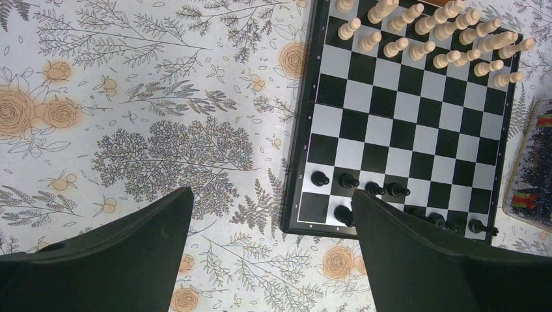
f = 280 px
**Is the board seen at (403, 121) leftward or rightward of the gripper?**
Right

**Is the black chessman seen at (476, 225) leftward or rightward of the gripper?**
Right

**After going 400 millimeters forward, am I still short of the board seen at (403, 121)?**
No

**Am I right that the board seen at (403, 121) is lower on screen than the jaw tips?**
No

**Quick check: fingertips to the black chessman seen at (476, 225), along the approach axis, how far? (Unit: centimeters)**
7.5 centimeters

